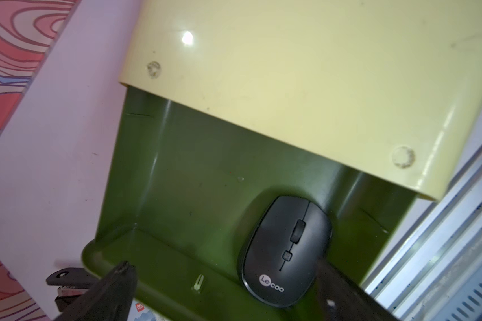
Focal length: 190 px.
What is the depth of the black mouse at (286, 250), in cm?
15.0
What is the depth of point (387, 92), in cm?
9.1
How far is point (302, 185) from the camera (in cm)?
16.4
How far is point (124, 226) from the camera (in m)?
0.18
